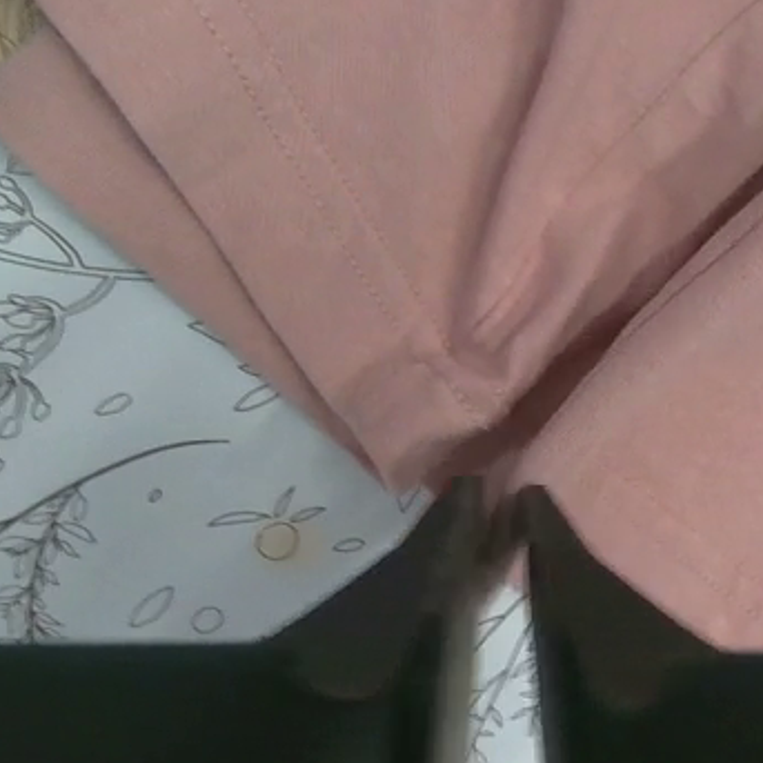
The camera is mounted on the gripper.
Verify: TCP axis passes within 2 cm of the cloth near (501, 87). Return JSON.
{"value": false}
